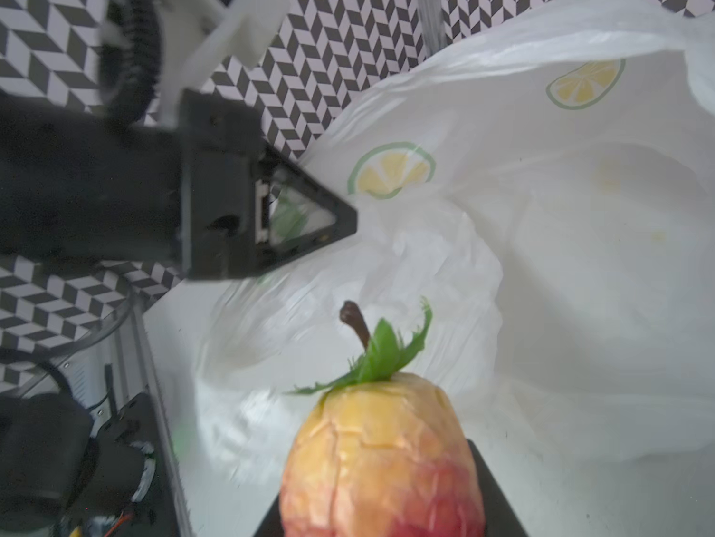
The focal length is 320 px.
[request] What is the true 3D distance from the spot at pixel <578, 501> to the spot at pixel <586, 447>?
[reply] 1.3 inches
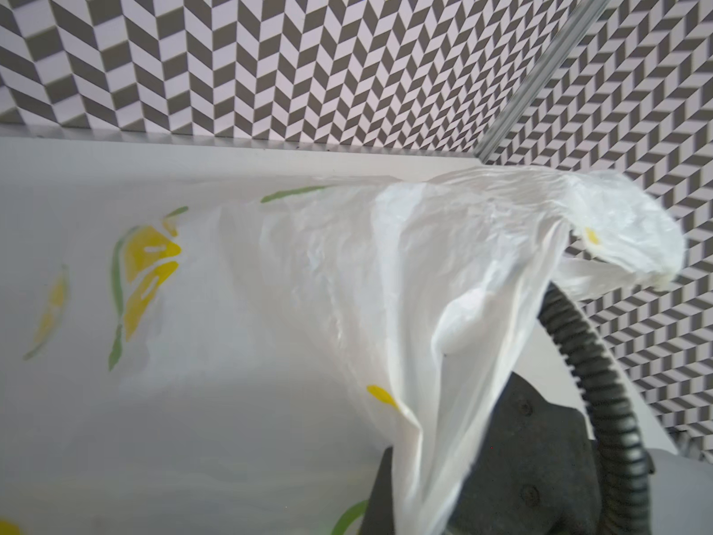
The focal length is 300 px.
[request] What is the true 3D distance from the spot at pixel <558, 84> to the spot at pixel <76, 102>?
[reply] 31.8 inches
